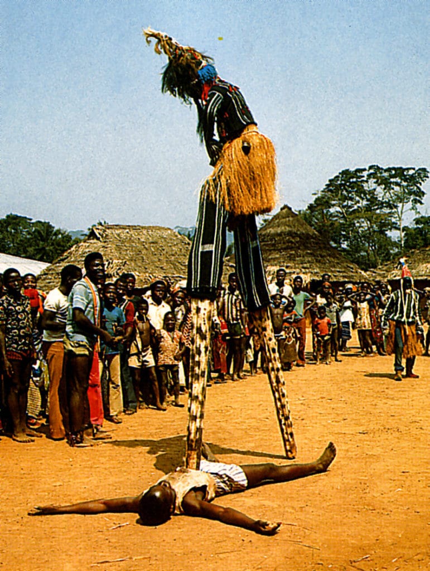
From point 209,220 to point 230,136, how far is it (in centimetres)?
76

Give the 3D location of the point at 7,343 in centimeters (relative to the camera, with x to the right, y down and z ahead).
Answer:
(-217, 61, 682)

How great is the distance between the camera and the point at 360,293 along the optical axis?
15406mm

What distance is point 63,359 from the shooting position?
684 cm

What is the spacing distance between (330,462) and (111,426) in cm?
335

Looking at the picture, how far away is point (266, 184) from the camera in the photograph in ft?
17.0

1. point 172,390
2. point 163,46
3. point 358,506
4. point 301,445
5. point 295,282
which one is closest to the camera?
point 358,506

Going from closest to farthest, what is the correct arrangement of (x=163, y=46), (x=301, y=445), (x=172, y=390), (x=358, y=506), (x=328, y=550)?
(x=328, y=550) → (x=358, y=506) → (x=163, y=46) → (x=301, y=445) → (x=172, y=390)

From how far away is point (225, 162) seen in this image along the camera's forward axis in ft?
16.9

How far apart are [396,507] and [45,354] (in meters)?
4.41

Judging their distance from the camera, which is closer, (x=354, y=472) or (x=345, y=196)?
(x=354, y=472)

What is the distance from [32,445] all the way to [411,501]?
395cm

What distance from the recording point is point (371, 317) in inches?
605

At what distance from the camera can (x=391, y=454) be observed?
19.4 feet

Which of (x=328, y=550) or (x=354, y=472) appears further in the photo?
(x=354, y=472)

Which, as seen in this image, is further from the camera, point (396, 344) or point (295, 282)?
point (295, 282)

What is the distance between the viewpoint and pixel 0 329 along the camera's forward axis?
6.74 meters

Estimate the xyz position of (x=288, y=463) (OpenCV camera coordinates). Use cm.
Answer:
(63, 152, 555)

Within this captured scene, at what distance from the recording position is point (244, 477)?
15.6 feet

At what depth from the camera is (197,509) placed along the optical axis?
4.22 meters

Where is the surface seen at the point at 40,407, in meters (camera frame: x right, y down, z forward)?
(-2.25, 1.58, 8.40)

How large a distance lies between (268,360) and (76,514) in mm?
2089

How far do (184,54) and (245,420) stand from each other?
4.34m
